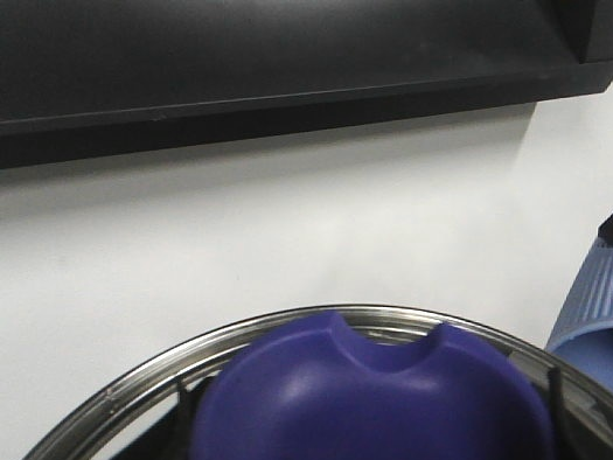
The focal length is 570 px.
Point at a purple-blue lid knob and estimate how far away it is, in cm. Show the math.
Position in the image: (346, 446)
Edge pixels: (193, 436), (551, 436)
Apparent span = 551 − 193 = 358 px
True span ≈ 5.2 cm
Distance = focal length × true span / apparent span = 570 × 5.2 / 358 = 8.3 cm
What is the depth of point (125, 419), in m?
0.17
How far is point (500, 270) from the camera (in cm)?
53.8
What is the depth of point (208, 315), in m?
0.41
